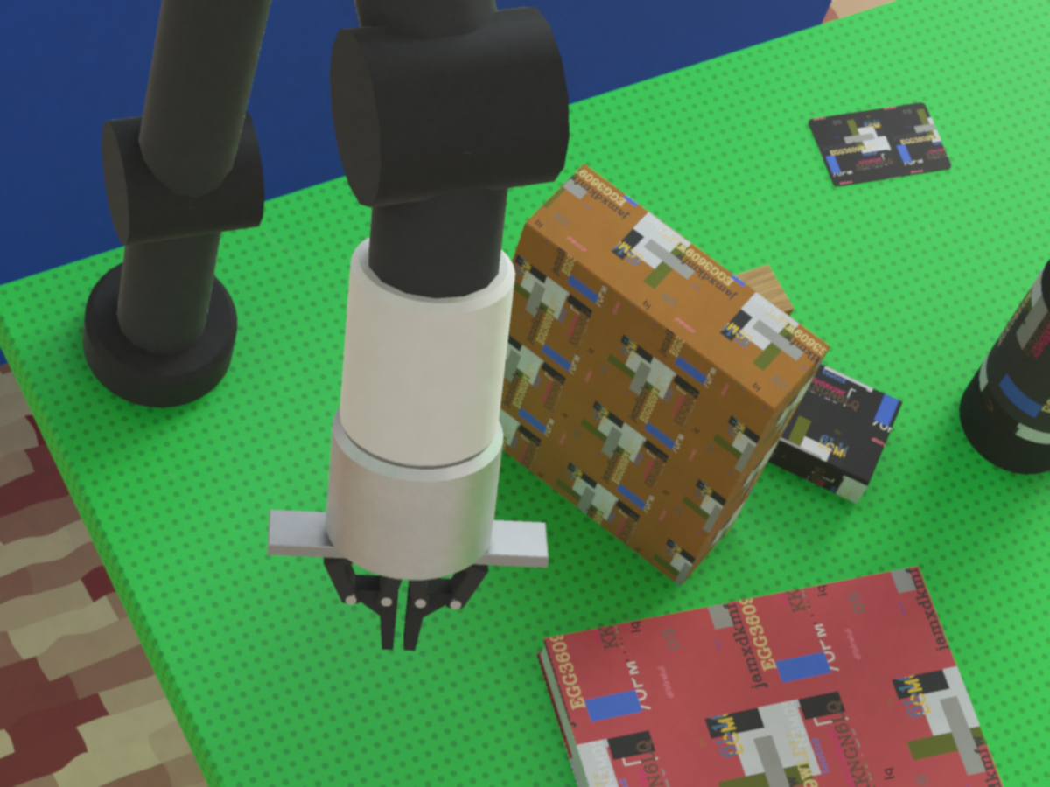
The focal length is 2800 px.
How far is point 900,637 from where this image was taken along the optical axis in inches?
64.40

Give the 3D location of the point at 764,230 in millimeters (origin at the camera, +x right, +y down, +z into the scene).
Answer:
(153, -104, 1788)

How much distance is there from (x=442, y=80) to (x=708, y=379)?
1.611ft

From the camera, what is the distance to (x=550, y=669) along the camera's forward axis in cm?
159.4

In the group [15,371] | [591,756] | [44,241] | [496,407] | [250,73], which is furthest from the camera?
[44,241]

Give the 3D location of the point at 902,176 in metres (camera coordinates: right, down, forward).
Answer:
(0.246, -0.142, 1.830)

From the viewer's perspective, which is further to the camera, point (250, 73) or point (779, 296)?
point (779, 296)

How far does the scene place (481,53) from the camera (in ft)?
3.388

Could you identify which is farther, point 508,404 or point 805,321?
point 805,321

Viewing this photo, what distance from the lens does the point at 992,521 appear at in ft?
5.616

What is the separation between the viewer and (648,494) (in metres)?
1.601

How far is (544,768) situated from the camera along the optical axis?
1.576m

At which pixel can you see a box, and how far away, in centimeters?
(836,434), 168.9 centimeters

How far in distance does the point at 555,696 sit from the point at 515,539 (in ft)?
1.411

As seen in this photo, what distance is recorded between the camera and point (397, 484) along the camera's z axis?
1119mm

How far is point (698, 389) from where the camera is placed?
4.916 feet

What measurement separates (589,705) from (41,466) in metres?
0.892

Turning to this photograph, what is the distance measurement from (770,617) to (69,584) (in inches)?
33.28
